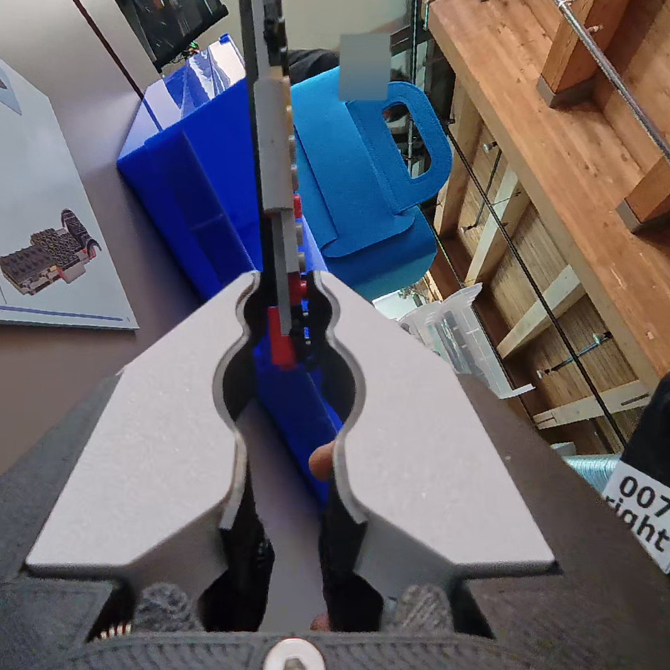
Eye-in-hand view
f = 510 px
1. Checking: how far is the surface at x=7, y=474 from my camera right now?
72 millimetres
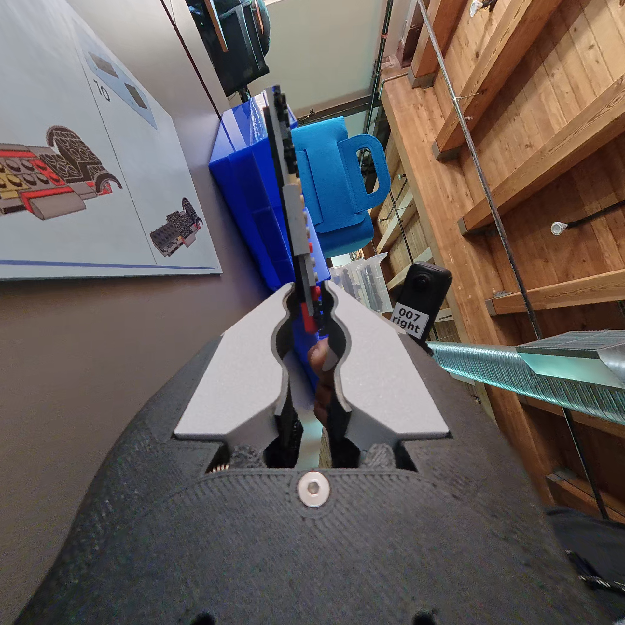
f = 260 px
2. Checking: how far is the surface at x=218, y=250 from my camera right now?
236 millimetres
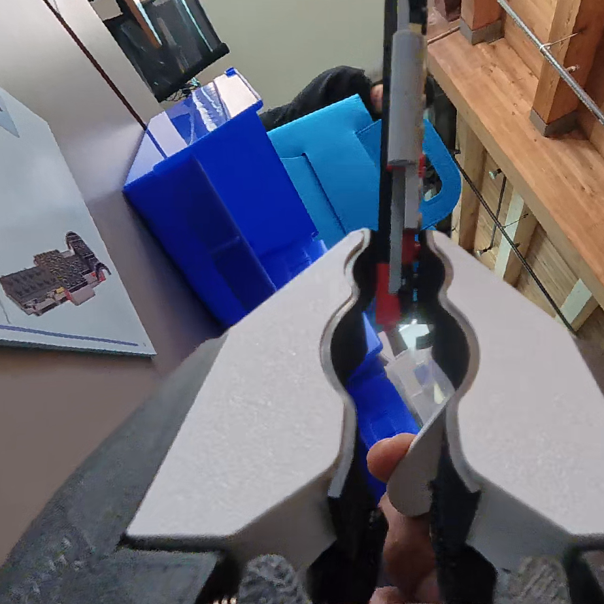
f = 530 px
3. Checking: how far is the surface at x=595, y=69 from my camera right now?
3581 millimetres
